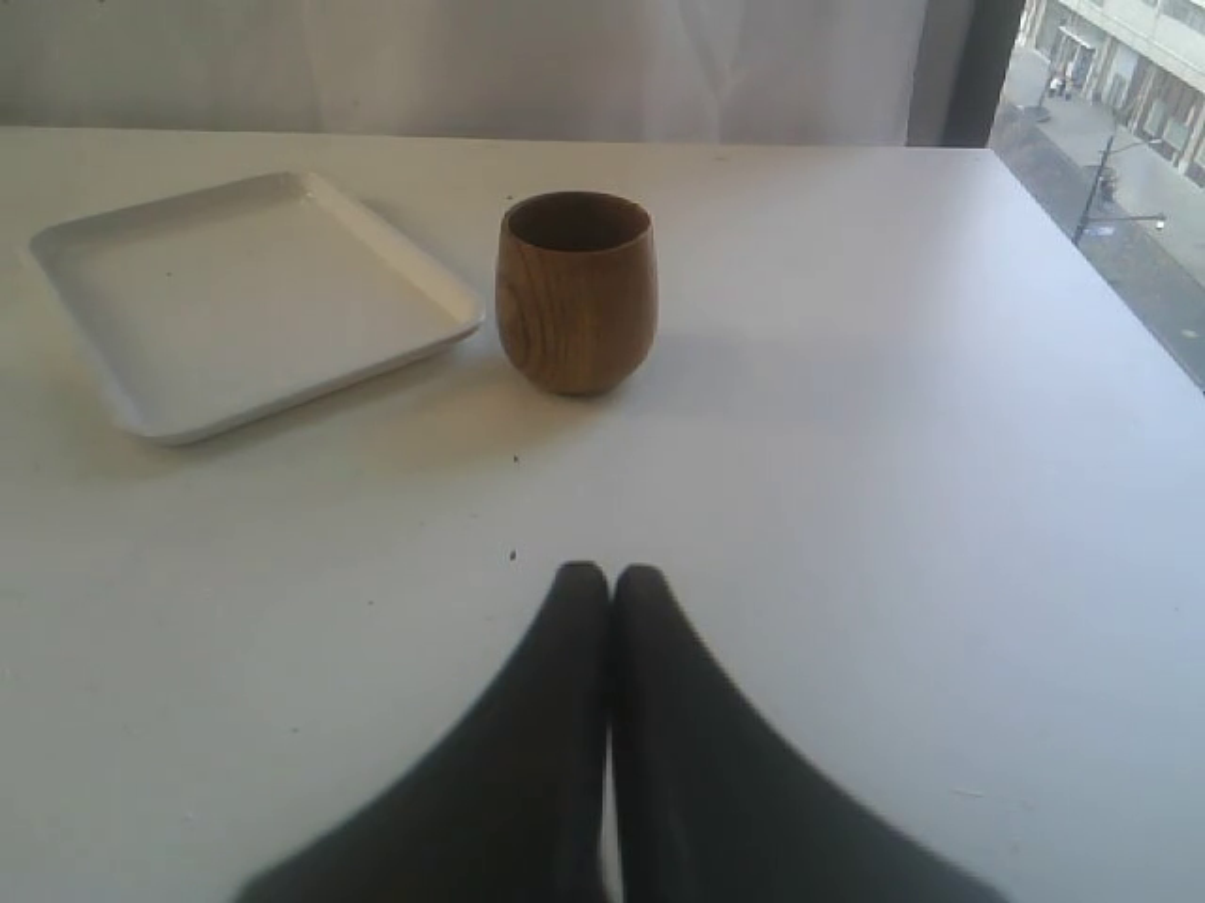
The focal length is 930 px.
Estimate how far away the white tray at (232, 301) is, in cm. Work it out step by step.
Physical size ≈ 18.4 cm
Opposite edges: (88, 346), (399, 234)
Size in pixels = √((399 - 88)² + (346 - 234)²) = 331 px
Depth = focal length · physical size / size in pixels = 930 · 18.4 / 331 = 51.7 cm
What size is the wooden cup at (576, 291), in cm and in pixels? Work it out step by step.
Physical size ≈ 10.6 cm
Opposite edges: (576, 192), (576, 394)
Size in pixels = 394 - 192 = 202 px
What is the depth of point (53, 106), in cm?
74.4
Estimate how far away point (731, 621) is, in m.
0.348
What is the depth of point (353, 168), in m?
0.687
